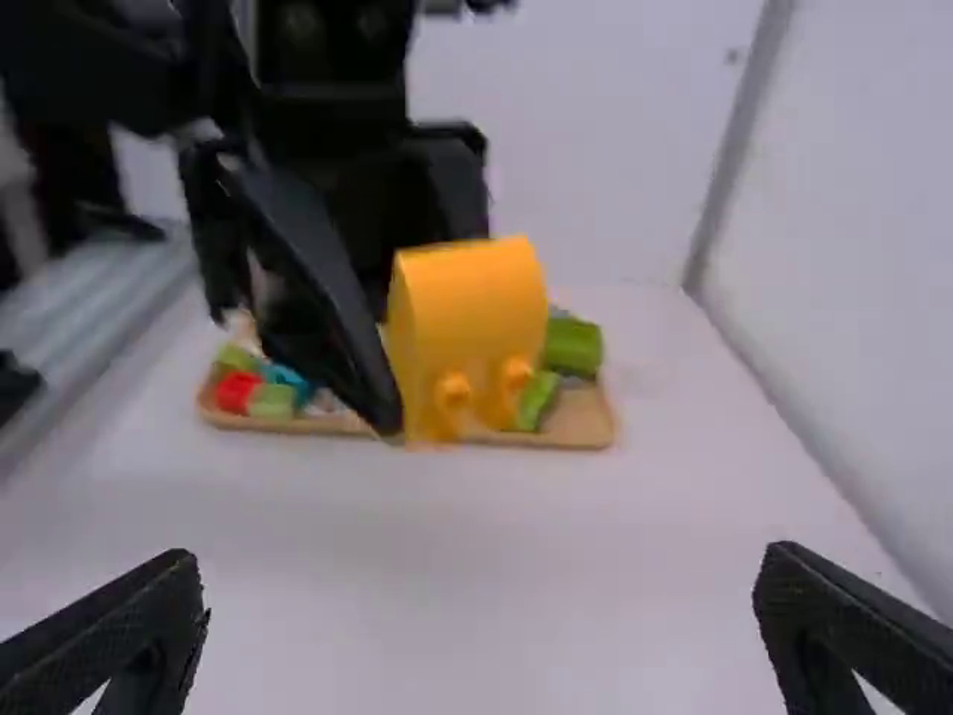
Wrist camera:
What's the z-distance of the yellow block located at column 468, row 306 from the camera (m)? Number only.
0.129
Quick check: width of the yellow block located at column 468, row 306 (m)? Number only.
0.038
